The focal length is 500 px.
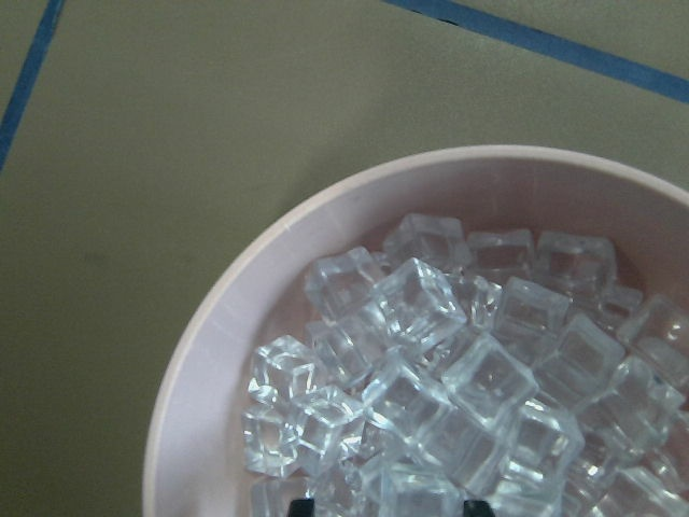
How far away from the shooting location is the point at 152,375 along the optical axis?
24.8 centimetres

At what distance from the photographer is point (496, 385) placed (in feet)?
0.570

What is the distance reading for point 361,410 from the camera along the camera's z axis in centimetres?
18.0

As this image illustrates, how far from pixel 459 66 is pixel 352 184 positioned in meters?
0.129

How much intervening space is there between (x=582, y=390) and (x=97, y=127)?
25.0 cm

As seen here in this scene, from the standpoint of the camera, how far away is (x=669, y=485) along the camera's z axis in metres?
0.171

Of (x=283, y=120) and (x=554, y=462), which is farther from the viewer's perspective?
(x=283, y=120)

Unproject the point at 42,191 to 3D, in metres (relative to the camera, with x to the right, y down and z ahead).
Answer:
(-0.155, -0.034, 0.254)

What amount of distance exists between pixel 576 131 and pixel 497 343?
4.56 inches

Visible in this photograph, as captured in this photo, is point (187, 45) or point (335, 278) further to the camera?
point (187, 45)

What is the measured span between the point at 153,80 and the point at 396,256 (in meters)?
0.157

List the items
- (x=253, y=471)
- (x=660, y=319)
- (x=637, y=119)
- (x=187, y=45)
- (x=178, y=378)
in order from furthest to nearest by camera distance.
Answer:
1. (x=187, y=45)
2. (x=637, y=119)
3. (x=253, y=471)
4. (x=660, y=319)
5. (x=178, y=378)

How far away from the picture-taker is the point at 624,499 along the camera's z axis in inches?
6.77

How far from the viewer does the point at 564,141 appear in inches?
9.09

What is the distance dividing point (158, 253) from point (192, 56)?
0.100 meters

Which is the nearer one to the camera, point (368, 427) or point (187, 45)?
point (368, 427)

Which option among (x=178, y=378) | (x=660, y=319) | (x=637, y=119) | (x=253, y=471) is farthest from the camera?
(x=637, y=119)

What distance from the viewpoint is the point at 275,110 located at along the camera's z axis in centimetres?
24.4

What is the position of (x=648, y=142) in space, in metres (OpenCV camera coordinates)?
(0.139, -0.052, 0.228)

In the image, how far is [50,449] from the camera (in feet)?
0.827

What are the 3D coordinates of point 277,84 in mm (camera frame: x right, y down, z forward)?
(-34, -84, 244)

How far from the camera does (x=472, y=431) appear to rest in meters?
0.173

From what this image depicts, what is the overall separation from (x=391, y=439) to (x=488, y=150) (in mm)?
106
